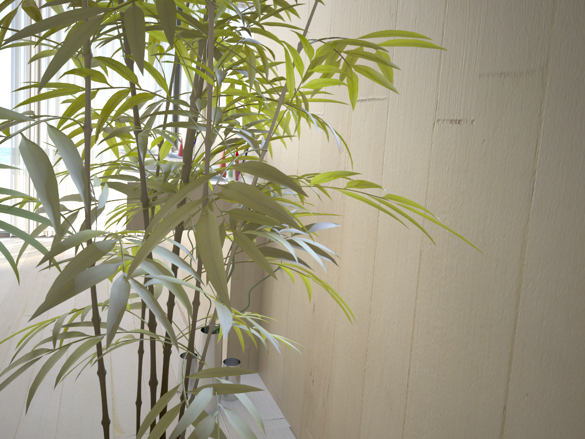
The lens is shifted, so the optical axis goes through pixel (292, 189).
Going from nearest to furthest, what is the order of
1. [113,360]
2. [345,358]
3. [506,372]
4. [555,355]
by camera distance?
[555,355]
[506,372]
[345,358]
[113,360]

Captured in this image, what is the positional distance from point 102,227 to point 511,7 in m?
3.91

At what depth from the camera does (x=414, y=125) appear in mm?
1079

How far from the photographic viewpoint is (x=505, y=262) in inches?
32.7

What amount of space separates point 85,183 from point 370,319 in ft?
2.97

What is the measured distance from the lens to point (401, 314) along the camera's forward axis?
1108mm

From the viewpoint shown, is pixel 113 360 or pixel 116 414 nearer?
pixel 116 414

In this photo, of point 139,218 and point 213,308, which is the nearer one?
point 139,218

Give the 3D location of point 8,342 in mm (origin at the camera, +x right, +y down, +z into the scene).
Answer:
(-1233, 666, 2195)

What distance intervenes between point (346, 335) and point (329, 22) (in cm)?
90

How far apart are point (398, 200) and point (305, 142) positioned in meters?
1.08

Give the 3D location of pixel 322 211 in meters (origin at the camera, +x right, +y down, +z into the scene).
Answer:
(0.09, 0.07, 1.51)

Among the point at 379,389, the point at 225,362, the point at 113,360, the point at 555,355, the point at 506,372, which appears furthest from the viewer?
the point at 113,360

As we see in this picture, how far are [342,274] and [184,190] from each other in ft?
2.98

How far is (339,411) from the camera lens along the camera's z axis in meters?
1.37

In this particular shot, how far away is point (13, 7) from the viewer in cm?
376

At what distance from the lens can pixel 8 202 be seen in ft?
43.1

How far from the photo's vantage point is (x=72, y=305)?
105 inches

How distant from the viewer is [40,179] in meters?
0.44

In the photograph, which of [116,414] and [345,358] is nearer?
[345,358]

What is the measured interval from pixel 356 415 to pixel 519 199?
30.0 inches

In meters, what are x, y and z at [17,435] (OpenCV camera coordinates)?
(-0.85, 0.76, 1.57)

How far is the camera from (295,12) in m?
0.84
